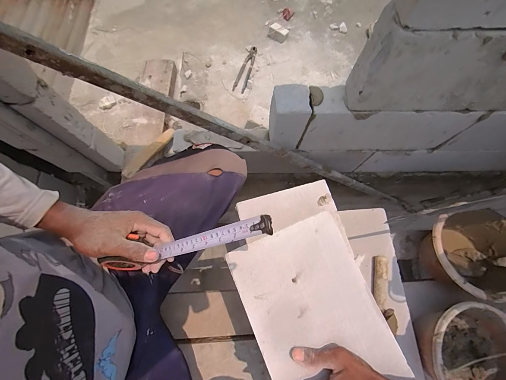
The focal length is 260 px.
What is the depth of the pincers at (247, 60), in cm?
108.0
